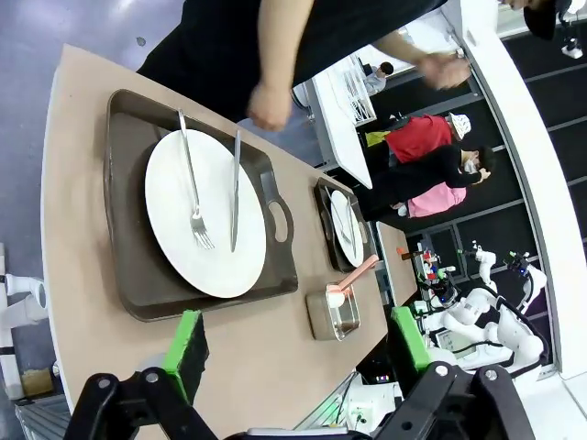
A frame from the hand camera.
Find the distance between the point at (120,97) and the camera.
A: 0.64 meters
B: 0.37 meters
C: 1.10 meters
B
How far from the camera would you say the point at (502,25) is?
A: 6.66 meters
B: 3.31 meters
B
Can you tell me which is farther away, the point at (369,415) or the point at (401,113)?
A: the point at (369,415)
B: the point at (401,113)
B
